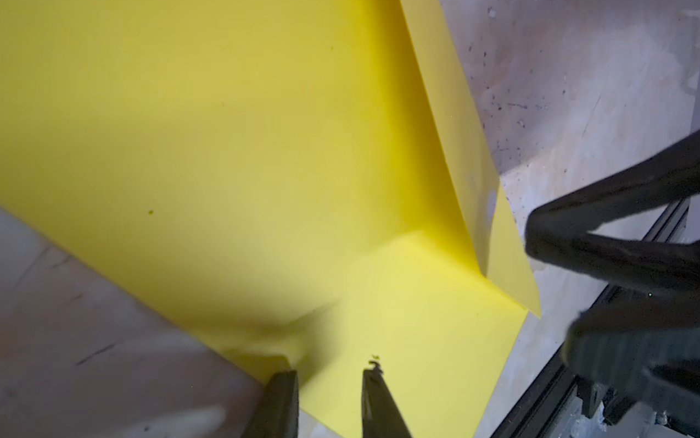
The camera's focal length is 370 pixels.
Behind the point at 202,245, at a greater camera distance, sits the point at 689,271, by 6 cm.
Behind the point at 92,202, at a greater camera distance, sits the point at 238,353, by 3 cm.
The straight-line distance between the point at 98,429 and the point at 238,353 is 3 cm.
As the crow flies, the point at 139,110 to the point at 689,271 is 17 cm.
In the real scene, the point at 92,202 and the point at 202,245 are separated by 2 cm, point to point.
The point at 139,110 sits 6 cm from the camera.
